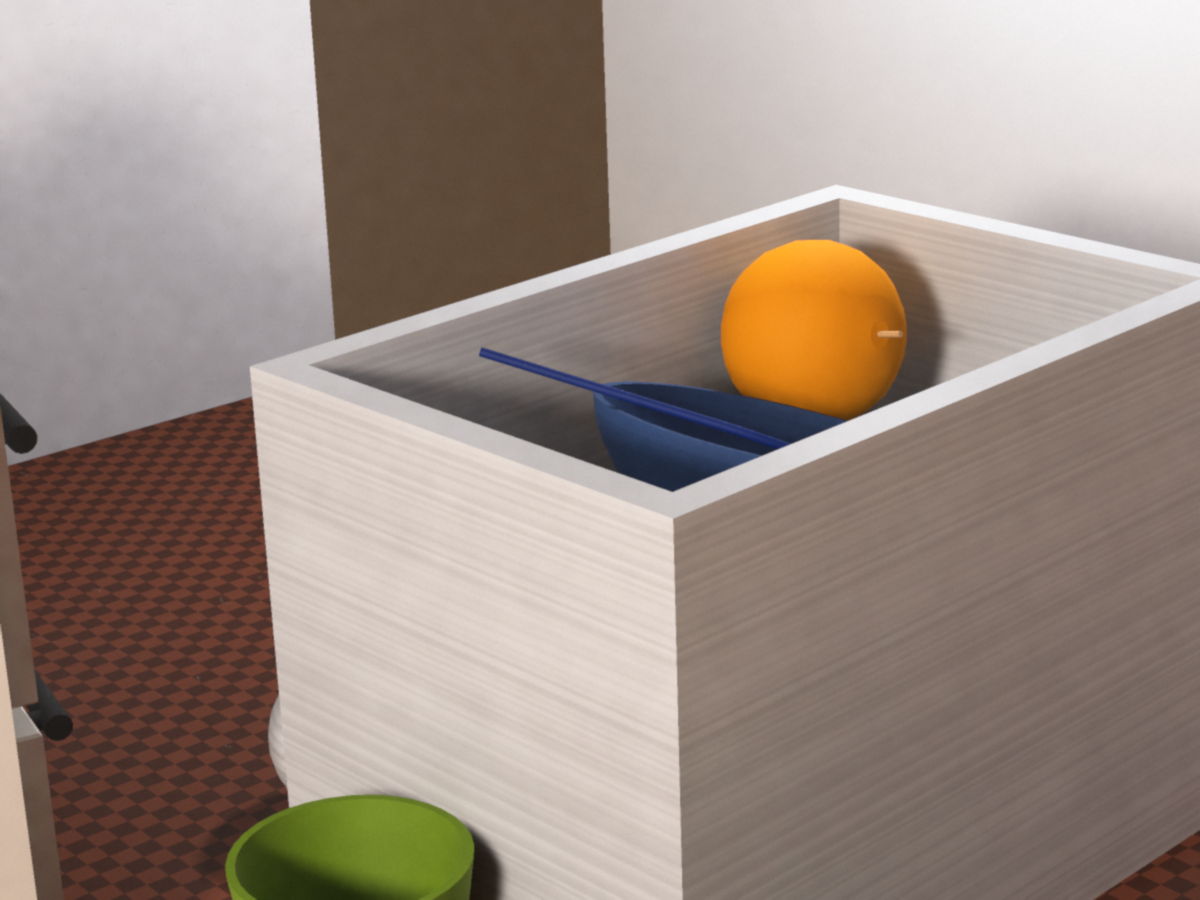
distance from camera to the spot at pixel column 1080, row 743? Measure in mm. Measured from the camera, the spot at pixel column 1080, row 743 is 878 millimeters away.
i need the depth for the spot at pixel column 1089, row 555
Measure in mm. The camera's distance to the spot at pixel column 1089, row 555 comes out to 853 millimeters.
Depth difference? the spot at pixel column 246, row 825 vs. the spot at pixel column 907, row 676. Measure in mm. The distance from the camera to the spot at pixel column 246, row 825 minus the distance to the spot at pixel column 907, row 676 comes out to 190 millimeters.
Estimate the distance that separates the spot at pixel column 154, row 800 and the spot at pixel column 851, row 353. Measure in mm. The 3D distance between the spot at pixel column 154, row 800 and the spot at pixel column 851, row 353 comes to 339 millimeters.
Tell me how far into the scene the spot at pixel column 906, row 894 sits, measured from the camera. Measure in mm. The camera's distance to the spot at pixel column 906, row 894 comes out to 824 millimeters.
